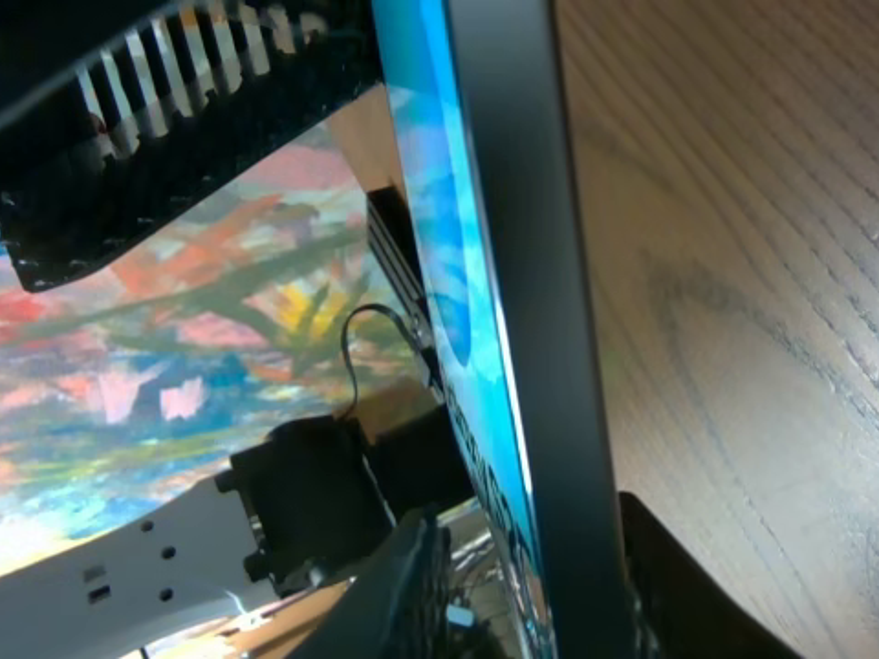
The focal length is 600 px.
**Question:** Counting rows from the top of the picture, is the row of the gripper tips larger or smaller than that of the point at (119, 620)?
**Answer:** smaller

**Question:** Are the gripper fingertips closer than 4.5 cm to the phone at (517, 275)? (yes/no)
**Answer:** no

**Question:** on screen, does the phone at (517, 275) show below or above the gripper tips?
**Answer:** above

